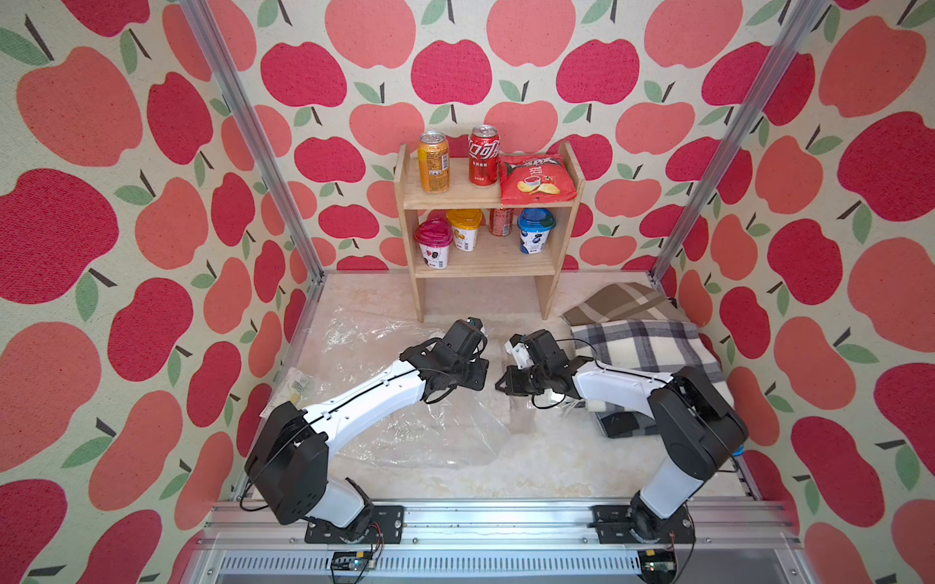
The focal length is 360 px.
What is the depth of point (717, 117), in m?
0.878
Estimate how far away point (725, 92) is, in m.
0.838
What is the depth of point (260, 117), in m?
0.878
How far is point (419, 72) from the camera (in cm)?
81.7
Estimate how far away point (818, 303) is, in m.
0.683
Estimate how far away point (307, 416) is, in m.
0.455
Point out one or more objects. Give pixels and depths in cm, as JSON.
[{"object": "brown beige plaid scarf", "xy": [625, 299], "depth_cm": 110.0}, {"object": "small red can", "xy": [501, 221], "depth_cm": 98.0}, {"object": "pink lid cup", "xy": [433, 236], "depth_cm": 87.6}, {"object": "red chips bag", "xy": [524, 179], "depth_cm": 76.4}, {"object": "red cola can", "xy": [483, 143], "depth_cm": 73.1}, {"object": "orange drink can", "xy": [433, 146], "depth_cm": 71.9}]
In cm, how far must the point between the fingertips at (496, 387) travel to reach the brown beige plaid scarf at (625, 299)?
50.7
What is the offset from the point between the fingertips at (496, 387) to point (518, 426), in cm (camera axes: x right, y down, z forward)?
5.6, 9.5, -1.3
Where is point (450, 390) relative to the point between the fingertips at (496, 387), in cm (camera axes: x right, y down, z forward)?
-10.9, -3.6, -18.1
